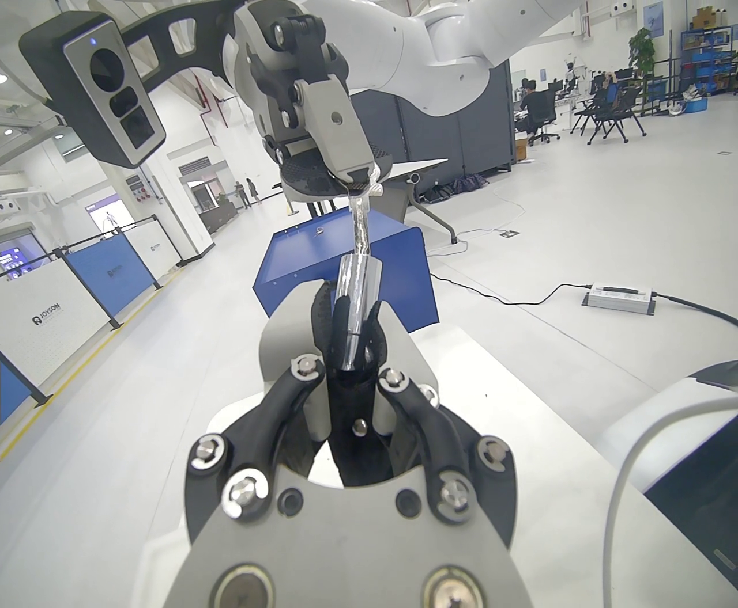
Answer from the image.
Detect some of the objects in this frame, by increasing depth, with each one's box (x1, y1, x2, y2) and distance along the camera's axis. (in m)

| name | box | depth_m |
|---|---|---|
| blue storage shelf | [253, 208, 438, 332] | 0.754 |
| white power adapter | [582, 283, 656, 315] | 1.203 |
| blue barrier panel | [67, 234, 153, 316] | 3.793 |
| black folding chair | [603, 87, 647, 143] | 3.890 |
| black folding chair | [588, 83, 626, 145] | 3.972 |
| dark gray partition | [352, 62, 515, 192] | 4.030 |
| black folding chair | [570, 89, 607, 136] | 4.507 |
| cardboard box | [515, 136, 528, 161] | 4.662 |
| white barrier panel | [125, 221, 181, 279] | 4.863 |
| black office chair | [527, 89, 560, 146] | 5.205 |

